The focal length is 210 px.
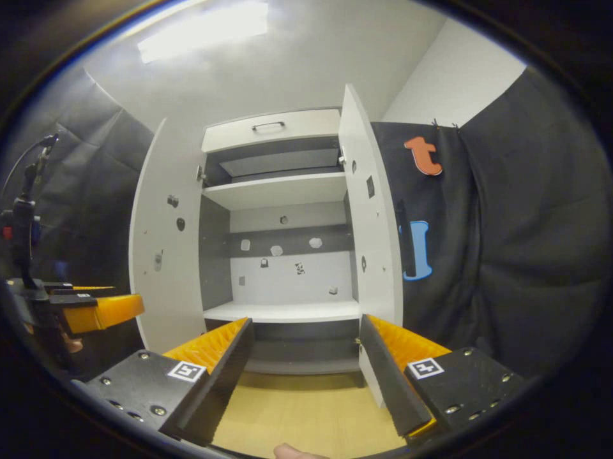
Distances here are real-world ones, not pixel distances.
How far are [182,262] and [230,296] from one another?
0.390 metres

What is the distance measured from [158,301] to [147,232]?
180 millimetres

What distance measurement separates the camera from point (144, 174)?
337 millimetres

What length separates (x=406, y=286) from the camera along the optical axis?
2.765ft

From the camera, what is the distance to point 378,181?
0.987 ft

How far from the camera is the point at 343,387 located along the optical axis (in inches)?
19.14

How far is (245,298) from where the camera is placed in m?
0.831

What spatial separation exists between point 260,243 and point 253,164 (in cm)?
37.4

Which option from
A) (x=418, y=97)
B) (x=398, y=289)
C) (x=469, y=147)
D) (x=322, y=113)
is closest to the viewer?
(x=398, y=289)

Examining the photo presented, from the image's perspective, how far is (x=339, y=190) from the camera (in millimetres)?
715

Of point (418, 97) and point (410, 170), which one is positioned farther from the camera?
point (418, 97)

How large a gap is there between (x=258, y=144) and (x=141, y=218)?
0.431 meters

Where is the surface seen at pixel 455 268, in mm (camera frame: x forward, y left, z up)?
(797, -735, -210)

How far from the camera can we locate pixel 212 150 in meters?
0.556

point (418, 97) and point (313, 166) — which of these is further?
point (418, 97)

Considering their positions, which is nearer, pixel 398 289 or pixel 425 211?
pixel 398 289

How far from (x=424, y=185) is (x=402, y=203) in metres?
0.181

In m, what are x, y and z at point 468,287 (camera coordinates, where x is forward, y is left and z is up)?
(0.768, -0.835, -0.334)

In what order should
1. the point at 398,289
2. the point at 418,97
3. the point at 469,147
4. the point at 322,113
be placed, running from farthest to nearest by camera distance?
the point at 418,97 > the point at 469,147 > the point at 322,113 > the point at 398,289

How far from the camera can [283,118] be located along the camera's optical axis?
0.599m

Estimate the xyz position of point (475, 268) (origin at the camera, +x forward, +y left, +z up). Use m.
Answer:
(0.764, -0.865, -0.220)

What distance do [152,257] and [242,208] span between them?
0.523 meters

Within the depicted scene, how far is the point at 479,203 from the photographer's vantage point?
30.34 inches
